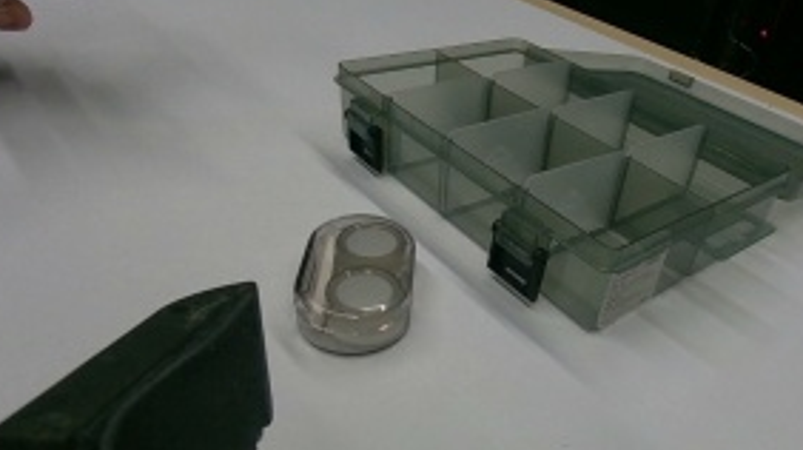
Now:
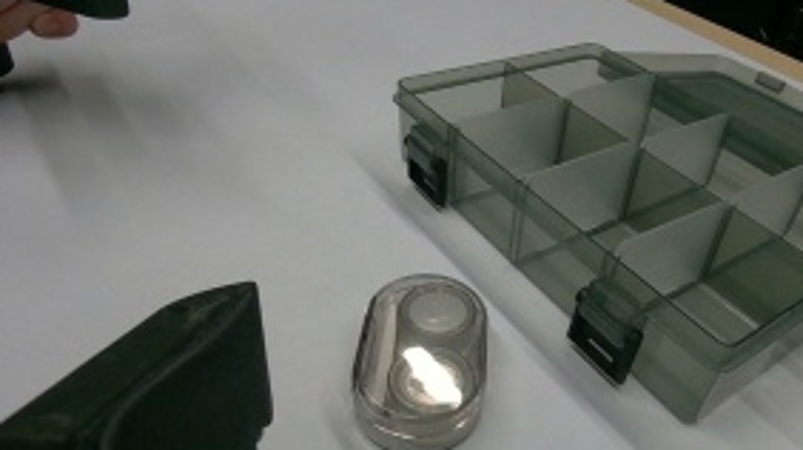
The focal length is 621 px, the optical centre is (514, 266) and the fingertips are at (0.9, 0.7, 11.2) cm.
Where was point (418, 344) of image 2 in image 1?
[353, 265]
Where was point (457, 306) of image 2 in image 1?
[389, 238]
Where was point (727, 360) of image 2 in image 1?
[615, 263]
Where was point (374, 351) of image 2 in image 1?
[314, 272]
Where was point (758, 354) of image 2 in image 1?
[644, 263]
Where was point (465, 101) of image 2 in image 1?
[401, 83]
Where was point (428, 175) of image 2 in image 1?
[366, 142]
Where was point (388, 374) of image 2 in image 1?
[326, 287]
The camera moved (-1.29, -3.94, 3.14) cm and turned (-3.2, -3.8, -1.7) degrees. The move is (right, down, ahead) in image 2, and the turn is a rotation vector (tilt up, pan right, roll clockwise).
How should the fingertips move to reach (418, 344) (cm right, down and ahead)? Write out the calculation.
In image 1: (353, 265)
Lens distortion: small
Corrected for the turn = (353, 265) rotated by (3.2, 3.8, 1.7) degrees = (397, 226)
Parallax in y = 226 - 344 = -118 px
Pixels from centre = 226 - 266 = -40 px
Depth = (focal length * move down - pixels from centre * move ahead) / parallax = (621 * (-3.94) - (-40) * 3.14) / (-118) = (-2446.74 - (-125.6)) / (-118) = -2321.14 / (-118) = 19.7 cm
Right of the camera = (x - centre x) * depth / focal length = (418 - 514) * 19.7 / 621 = -3.0 cm
Down from the camera = (y - centre y) * depth / focal length = (344 - 266) * 19.7 / 621 = 2.5 cm
Offset = (right, down, depth) - fingertips = (-3.0, 2.5, 19.7) - (0.9, 0.7, 11.2) = (-3.9, 1.8, 8.5) cm
If I closed now, would that point be between the fingertips? no
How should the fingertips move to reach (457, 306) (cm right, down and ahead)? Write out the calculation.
In image 1: (389, 238)
Lens distortion: small
Corrected for the turn = (389, 238) rotated by (3.2, 3.8, 1.7) degrees = (432, 201)
Parallax in y = 201 - 306 = -105 px
Pixels from centre = 201 - 266 = -65 px
Depth = (focal length * move down - pixels from centre * move ahead) / parallax = (621 * (-3.94) - (-65) * 3.14) / (-105) = (-2446.74 - (-204.1)) / (-105) = -2242.64 / (-105) = 21.4 cm
Right of the camera = (x - centre x) * depth / focal length = (457 - 514) * 21.4 / 621 = -2.0 cm
Down from the camera = (y - centre y) * depth / focal length = (306 - 266) * 21.4 / 621 = 1.4 cm
Offset = (right, down, depth) - fingertips = (-2.0, 1.4, 21.4) - (0.9, 0.7, 11.2) = (-2.9, 0.7, 10.2) cm
If I closed now, would that point be between the fingertips? no
